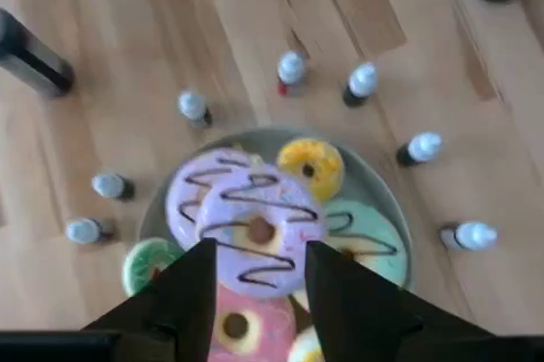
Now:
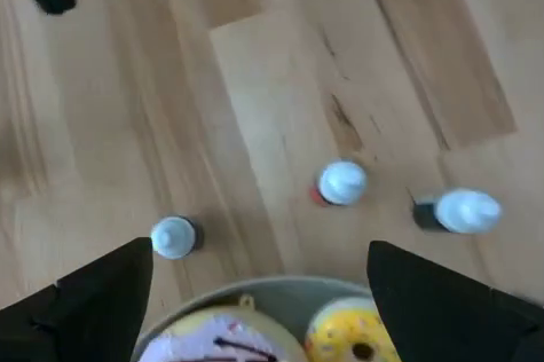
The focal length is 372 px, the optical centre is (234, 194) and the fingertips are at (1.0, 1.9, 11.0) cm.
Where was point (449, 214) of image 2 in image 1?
[354, 81]
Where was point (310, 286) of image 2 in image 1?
[277, 135]
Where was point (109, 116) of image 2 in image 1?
[149, 49]
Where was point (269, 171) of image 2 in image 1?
[252, 79]
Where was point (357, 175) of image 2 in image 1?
[299, 60]
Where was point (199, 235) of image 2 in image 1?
[208, 114]
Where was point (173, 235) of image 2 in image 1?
[190, 103]
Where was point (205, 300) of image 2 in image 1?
[212, 144]
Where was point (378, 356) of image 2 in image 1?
[316, 169]
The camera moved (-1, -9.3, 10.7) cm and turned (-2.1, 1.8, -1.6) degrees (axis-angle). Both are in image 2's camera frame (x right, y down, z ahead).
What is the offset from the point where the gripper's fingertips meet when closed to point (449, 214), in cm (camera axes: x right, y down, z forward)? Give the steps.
Same point in image 1: (354, 81)
Lens distortion: small
With the camera's turn undone = (354, 81) rotated by (2.1, -1.8, 1.6) degrees = (346, 70)
Disparity in y = 70 - 214 = -144 px
Pixels from centre = 70 - 194 = -124 px
Depth = (focal length × move down - pixels from centre × move ahead) / disparity = (372 × (-9.3) - (-124) × 10.7) / (-144) = (-3459.6 - (-1326.8)) / (-144) = -2132.8 / (-144) = 14.8 cm
Right of the camera = (x - centre x) × depth / focal length = (449 - 234) × 14.8 / 372 = 8.6 cm
Down from the camera = (y - centre y) × depth / focal length = (214 - 194) × 14.8 / 372 = 0.8 cm
Offset = (right, down, depth) - fingertips = (8.6, 0.8, 14.8) - (1.0, 1.9, 11.0) = (7.6, -1.1, 3.8) cm
Would closing now pinch that exact spot? no
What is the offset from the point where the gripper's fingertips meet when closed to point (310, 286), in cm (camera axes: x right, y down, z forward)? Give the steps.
Same point in image 1: (277, 135)
Lens distortion: small
With the camera's turn undone = (277, 135) rotated by (2.1, -1.8, 1.6) degrees = (267, 122)
Disparity in y = 122 - 286 = -164 px
Pixels from centre = 122 - 194 = -72 px
Depth = (focal length × move down - pixels from centre × move ahead) / disparity = (372 × (-9.3) - (-72) × 10.7) / (-164) = (-3459.6 - (-770.4)) / (-164) = -2689.2 / (-164) = 16.4 cm
Right of the camera = (x - centre x) × depth / focal length = (310 - 234) × 16.4 / 372 = 3.4 cm
Down from the camera = (y - centre y) × depth / focal length = (286 - 194) × 16.4 / 372 = 4.1 cm
Offset = (right, down, depth) - fingertips = (3.4, 4.1, 16.4) - (1.0, 1.9, 11.0) = (2.4, 2.2, 5.4) cm
Would closing now pinch that exact spot? no
